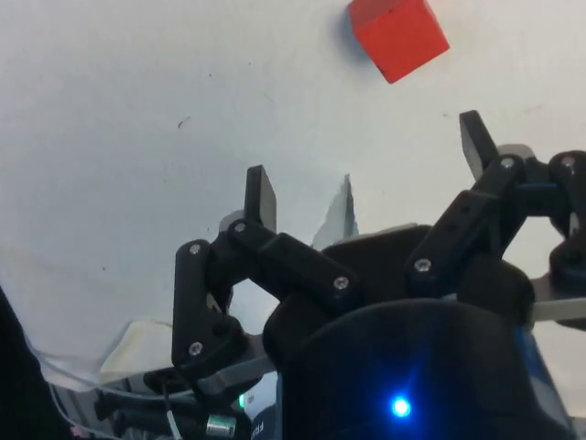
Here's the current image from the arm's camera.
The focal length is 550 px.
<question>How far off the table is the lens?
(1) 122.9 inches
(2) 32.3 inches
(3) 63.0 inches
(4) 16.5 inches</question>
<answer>4</answer>
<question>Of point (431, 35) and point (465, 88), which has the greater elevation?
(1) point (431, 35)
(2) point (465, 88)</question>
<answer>1</answer>
